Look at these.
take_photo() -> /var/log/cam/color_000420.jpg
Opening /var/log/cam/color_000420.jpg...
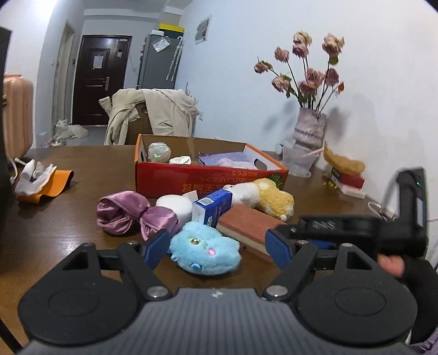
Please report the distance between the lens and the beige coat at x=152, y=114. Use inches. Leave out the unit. 42.9
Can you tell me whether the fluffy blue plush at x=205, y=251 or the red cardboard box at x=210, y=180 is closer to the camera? fluffy blue plush
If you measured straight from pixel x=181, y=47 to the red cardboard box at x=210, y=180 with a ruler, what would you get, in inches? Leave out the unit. 116.8
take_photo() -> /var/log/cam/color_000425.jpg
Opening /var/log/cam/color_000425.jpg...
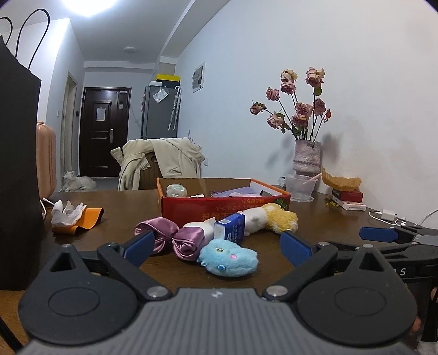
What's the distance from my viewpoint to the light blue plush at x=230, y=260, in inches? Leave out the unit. 10.5
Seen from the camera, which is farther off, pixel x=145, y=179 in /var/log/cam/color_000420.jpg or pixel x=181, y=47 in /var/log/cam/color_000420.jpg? pixel x=181, y=47 in /var/log/cam/color_000420.jpg
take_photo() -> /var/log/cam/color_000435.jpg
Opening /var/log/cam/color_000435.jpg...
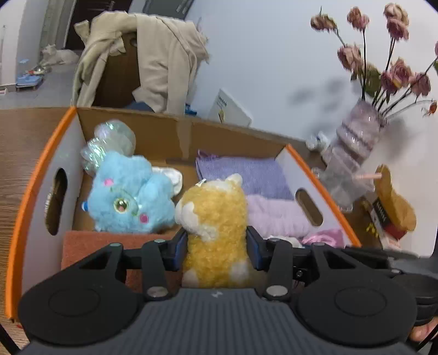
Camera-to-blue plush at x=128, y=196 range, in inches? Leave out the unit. 6.5
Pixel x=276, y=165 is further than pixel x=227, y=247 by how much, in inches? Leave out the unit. 7.2
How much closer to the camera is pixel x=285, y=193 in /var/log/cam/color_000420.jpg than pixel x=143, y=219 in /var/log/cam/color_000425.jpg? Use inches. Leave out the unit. 3.4
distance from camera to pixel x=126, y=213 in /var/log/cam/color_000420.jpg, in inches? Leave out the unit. 10.0
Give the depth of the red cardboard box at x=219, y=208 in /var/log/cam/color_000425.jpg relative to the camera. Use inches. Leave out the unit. 17.7
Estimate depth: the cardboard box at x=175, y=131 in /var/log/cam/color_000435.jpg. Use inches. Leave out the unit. 10.0
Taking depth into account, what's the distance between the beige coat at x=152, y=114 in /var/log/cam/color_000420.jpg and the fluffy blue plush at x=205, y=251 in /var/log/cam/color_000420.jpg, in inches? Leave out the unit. 41.3
